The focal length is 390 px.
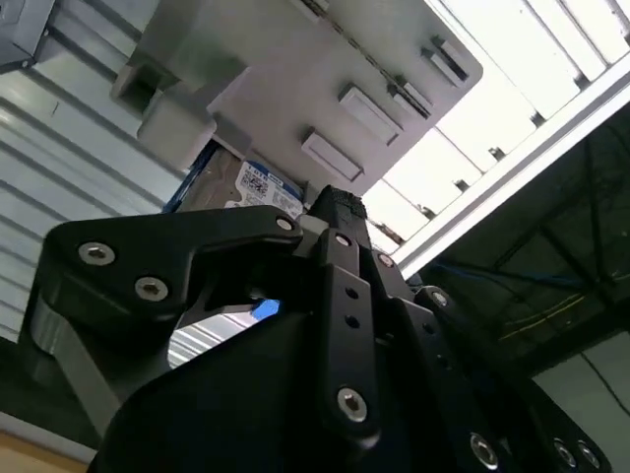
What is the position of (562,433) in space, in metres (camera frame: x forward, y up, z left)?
(0.087, -0.045, -0.056)

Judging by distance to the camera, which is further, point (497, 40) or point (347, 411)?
point (497, 40)

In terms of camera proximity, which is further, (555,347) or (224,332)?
(555,347)

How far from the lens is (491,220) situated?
1310 mm

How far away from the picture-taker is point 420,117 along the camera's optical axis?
0.30m

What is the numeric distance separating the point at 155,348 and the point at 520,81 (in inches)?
13.30

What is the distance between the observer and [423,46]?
0.29 metres

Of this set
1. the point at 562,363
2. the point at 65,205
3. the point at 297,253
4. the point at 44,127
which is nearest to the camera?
the point at 297,253

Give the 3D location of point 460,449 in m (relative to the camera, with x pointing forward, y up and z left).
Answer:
(0.064, -0.035, -0.024)

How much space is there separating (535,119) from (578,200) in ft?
3.78

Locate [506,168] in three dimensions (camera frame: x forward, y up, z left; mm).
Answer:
(348, 60, -173)

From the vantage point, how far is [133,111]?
0.929ft

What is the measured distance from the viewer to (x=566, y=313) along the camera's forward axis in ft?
5.01

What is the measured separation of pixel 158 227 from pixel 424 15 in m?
0.27

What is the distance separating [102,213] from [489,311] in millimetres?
1493

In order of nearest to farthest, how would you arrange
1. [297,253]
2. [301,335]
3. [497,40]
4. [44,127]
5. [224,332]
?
[301,335] < [297,253] < [497,40] < [44,127] < [224,332]

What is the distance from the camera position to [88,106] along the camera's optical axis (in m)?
0.33

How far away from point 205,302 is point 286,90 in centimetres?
24.5

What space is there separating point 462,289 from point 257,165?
131.6cm

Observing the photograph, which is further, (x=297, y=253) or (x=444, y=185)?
(x=444, y=185)

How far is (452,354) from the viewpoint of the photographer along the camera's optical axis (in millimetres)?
89

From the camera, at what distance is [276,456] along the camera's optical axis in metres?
0.06

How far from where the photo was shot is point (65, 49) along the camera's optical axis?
0.30m
